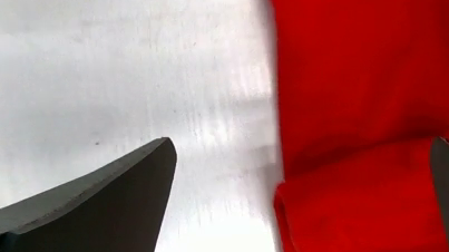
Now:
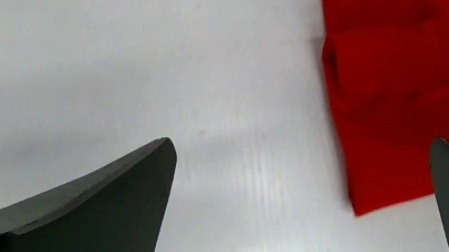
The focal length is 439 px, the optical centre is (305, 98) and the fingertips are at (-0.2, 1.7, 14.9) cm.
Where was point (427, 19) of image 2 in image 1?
[416, 132]
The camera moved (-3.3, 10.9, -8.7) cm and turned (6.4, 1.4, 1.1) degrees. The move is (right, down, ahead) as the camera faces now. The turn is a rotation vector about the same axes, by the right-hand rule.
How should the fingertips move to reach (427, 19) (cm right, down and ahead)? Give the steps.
Match in image 1: (416, 132)
Lens distortion: small
With the camera's turn undone = (416, 132) rotated by (-6.4, -1.4, -1.1) degrees = (407, 180)
Disparity in y = 180 - 19 = 161 px
Pixels from centre = 180 - 98 = 82 px
Depth = (focal length * move down - pixels from centre * move ahead) / disparity = (439 * 10.9 - 82 * (-8.7)) / 161 = (4785.1 - (-713.4)) / 161 = 5498.5 / 161 = 34.2 cm
Right of the camera = (x - centre x) * depth / focal length = (427 - 305) * 34.2 / 439 = 9.5 cm
Down from the camera = (y - centre y) * depth / focal length = (19 - 98) * 34.2 / 439 = -6.2 cm
From the fingertips = (right, down, depth) - fingertips = (9.5, -6.2, 34.2) - (-0.2, 1.7, 14.9) = (9.7, -7.9, 19.3) cm
Is that point where the fingertips would close? no
